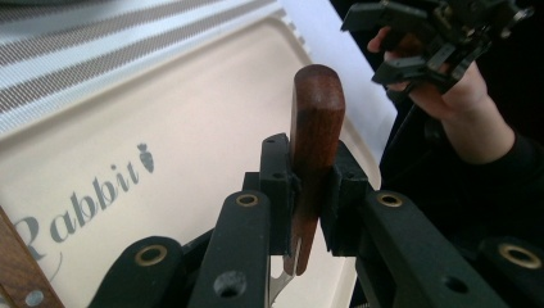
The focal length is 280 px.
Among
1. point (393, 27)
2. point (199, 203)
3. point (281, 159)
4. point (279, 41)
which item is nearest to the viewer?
point (281, 159)

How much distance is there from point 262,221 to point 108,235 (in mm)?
131

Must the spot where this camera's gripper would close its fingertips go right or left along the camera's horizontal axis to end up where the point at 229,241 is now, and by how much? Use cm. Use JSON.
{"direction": "left", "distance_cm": 1.9}

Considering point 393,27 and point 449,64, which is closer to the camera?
point 449,64

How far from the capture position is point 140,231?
16.8 centimetres

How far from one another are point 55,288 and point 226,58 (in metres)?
0.216

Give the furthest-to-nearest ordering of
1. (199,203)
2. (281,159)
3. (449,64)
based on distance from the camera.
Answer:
(449,64), (199,203), (281,159)

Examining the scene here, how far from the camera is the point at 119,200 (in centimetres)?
16.6

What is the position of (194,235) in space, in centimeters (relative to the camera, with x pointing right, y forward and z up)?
(-5.3, 19.1, -5.7)

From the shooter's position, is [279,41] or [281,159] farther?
[279,41]

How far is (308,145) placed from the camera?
82mm

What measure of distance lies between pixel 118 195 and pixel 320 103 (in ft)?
0.474

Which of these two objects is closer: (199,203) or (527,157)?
(199,203)

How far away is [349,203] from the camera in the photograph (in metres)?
0.081

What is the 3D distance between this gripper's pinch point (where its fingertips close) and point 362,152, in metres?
0.304

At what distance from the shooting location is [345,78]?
17.56 inches

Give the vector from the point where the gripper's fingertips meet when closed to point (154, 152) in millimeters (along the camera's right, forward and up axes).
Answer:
(-90, 78, 8)

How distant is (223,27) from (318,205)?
249 mm

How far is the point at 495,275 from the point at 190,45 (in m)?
0.255

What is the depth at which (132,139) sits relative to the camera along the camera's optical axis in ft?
0.599

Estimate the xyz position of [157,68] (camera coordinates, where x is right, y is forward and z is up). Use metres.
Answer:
(-0.084, 0.206, 0.063)

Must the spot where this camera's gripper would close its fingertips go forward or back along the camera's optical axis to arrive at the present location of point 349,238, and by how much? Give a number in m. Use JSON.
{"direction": "back", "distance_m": 0.027}

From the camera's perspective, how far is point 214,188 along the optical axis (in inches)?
8.44

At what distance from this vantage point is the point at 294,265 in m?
0.126

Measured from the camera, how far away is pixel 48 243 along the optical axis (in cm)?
13.7

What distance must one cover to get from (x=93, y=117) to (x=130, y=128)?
0.022 metres

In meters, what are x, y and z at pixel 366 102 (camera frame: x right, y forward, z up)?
(0.163, 0.471, 0.087)
